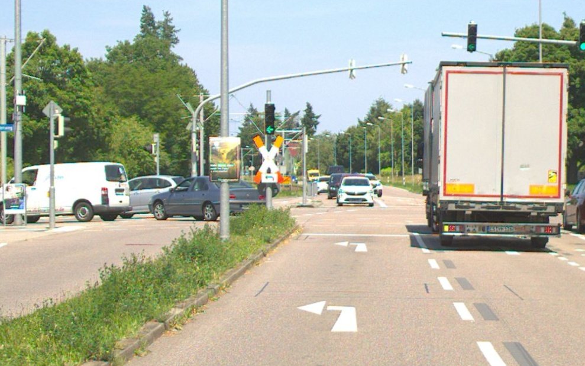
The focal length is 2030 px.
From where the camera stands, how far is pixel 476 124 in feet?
131

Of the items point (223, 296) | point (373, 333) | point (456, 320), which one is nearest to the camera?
point (373, 333)

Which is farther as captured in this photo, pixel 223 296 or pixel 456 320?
pixel 223 296

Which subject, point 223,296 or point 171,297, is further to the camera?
point 223,296

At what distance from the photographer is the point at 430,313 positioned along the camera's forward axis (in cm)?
2261

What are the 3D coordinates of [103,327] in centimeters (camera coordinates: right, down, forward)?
(-162, 123, 1742)

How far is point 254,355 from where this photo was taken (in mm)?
17304

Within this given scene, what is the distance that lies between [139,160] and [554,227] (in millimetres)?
28857

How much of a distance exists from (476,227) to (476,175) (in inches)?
40.2

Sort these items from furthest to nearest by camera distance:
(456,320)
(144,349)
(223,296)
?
(223,296)
(456,320)
(144,349)

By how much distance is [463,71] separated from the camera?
3971 cm

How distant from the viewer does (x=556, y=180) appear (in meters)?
39.9

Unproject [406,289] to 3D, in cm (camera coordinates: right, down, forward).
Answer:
(151, 141, 2685)

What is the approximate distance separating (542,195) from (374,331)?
2036 cm

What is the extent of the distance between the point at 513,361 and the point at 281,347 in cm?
220

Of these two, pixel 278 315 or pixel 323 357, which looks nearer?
pixel 323 357

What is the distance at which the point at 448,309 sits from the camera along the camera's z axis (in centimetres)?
2331

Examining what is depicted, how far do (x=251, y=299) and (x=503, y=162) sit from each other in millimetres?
15940

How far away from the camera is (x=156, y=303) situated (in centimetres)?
1920

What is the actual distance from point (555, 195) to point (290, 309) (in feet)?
58.1

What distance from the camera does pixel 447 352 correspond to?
1766 centimetres

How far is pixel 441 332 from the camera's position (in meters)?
20.0

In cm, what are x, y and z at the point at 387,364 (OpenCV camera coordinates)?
(77, 146, 1642)
